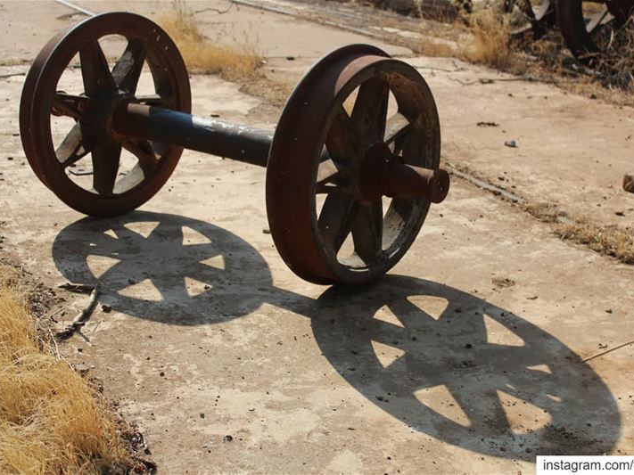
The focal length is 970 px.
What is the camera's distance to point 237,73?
8929mm

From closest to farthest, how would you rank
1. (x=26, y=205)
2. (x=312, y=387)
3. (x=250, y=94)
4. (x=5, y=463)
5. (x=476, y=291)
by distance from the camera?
(x=5, y=463) → (x=312, y=387) → (x=476, y=291) → (x=26, y=205) → (x=250, y=94)

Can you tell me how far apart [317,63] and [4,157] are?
125 inches

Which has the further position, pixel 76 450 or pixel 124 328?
pixel 124 328

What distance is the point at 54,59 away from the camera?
4988 mm

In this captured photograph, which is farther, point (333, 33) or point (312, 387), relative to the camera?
point (333, 33)

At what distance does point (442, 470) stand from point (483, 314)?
1.31 m

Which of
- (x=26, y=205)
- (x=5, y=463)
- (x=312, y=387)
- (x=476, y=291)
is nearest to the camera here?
(x=5, y=463)

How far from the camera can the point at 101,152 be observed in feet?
17.7

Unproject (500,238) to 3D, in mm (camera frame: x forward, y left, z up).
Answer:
(5425, -1027, -5)

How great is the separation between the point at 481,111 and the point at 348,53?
3.99m

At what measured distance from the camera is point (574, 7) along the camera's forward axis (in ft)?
29.9

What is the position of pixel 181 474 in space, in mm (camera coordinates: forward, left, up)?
(3272, 456, -797)

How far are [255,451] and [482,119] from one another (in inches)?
196

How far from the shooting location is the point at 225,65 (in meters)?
9.13

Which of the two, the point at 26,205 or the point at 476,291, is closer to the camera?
the point at 476,291

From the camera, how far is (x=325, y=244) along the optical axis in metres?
4.30

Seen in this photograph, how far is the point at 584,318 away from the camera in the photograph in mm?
4482

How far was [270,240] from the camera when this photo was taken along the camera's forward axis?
211 inches

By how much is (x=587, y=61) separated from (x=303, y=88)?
20.0 ft

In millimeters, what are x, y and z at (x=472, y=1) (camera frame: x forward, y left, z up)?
(11984, -1915, 2917)

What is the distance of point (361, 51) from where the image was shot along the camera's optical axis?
435 cm

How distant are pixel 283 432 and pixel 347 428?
0.78 feet
